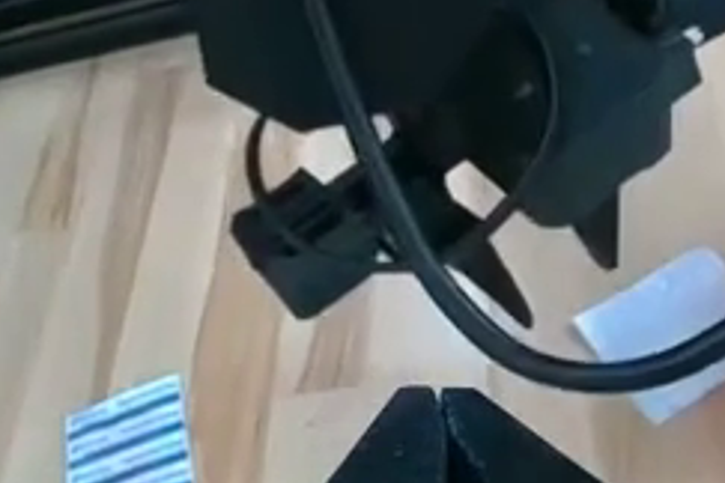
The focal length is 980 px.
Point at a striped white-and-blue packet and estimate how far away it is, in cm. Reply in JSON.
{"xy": [126, 439], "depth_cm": 44.7}
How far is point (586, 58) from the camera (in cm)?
24.8
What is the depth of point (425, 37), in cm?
20.9
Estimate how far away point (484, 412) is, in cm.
9.8
